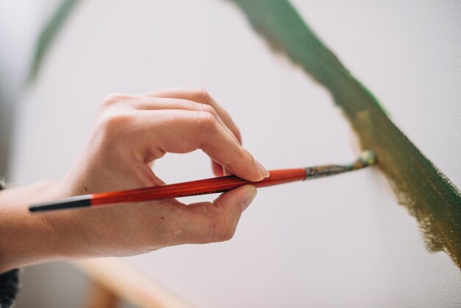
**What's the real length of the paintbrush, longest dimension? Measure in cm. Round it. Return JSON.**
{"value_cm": 19}

